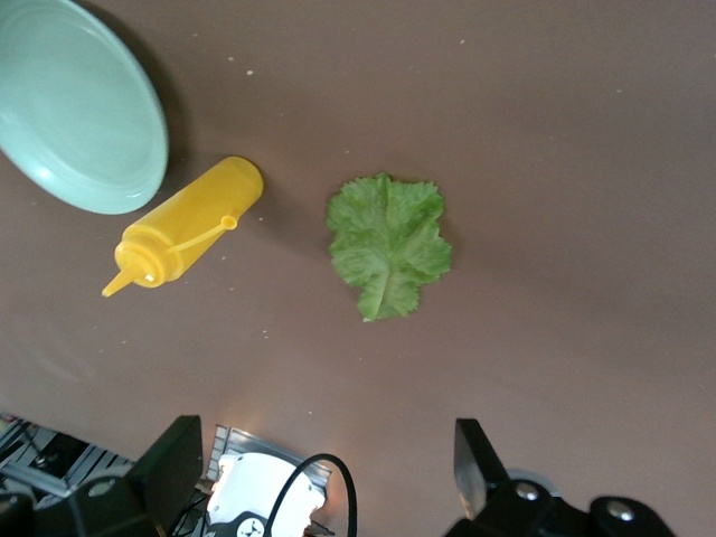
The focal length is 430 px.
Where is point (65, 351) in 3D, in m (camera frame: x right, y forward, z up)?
(-0.460, 0.667, -0.126)

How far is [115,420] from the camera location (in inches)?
29.81

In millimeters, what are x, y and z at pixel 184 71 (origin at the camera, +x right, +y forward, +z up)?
(-150, 363, 169)

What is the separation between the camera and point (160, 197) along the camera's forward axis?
446 mm

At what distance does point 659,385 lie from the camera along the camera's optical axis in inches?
16.99

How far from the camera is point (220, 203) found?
341 mm

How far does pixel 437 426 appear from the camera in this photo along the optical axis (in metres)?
0.552

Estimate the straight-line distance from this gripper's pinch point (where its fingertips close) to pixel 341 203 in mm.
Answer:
259

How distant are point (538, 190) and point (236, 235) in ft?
0.963

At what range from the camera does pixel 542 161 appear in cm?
33.6

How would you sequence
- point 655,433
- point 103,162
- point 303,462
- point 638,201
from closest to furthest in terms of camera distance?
point 638,201 → point 103,162 → point 655,433 → point 303,462

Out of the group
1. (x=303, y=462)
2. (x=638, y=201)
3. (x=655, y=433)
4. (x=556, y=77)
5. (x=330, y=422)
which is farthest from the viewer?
(x=303, y=462)

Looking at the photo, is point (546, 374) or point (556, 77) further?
point (546, 374)

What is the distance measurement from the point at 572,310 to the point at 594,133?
16.7 centimetres

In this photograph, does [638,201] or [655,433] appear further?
[655,433]

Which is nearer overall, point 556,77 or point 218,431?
point 556,77

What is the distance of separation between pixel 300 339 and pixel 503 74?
354 mm

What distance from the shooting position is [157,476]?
0.117m

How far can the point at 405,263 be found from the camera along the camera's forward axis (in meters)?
0.407

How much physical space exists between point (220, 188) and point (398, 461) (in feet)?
1.522

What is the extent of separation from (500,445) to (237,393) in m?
0.363

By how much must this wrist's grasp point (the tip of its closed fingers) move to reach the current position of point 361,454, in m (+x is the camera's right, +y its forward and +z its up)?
(0.012, 0.468, -0.210)

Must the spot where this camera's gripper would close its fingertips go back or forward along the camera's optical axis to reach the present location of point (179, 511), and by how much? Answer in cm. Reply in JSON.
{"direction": "back", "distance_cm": 3.1}

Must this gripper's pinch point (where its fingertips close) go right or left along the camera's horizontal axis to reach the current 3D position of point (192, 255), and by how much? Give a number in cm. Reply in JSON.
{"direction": "left", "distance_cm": 11.0}

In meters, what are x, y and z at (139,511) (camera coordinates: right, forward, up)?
(-0.051, 0.098, -0.055)

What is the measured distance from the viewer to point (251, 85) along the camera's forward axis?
1.169 ft

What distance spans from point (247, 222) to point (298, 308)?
11.4 cm
